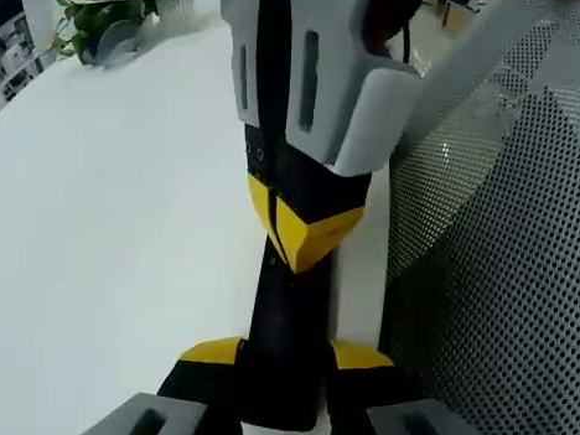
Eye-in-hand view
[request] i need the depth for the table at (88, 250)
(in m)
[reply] Roughly 0.150 metres
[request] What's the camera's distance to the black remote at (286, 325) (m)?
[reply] Roughly 0.119 metres
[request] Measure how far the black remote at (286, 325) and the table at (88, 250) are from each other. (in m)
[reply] Roughly 0.152 metres
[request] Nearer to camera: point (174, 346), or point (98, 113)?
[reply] Point (174, 346)
